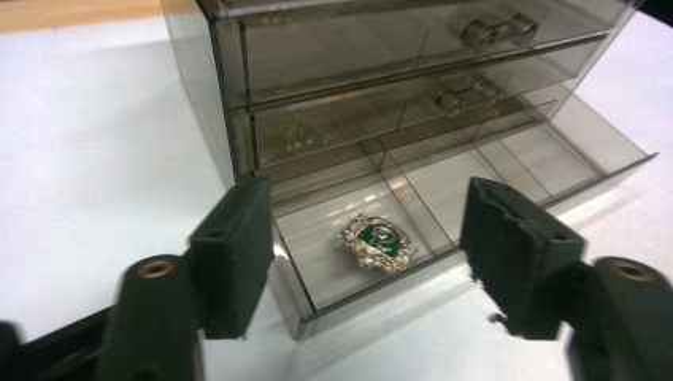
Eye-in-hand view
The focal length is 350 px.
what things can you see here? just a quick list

see-through drawer unit, ornate silvery trinket, black gripper fingers, white tabletop

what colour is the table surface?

white

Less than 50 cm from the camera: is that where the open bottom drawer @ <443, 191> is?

Yep.

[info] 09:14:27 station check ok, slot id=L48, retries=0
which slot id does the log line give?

L48

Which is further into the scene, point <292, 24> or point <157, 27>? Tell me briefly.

For point <292, 24> versus point <157, 27>, the deeper object is point <157, 27>.

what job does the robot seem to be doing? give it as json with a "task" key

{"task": "picking up or placing a small ornate item in an open drawer"}

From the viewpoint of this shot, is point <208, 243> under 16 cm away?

Yep.

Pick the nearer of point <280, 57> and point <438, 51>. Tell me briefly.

Of point <280, 57> and point <438, 51>, the shallower in depth is point <280, 57>.

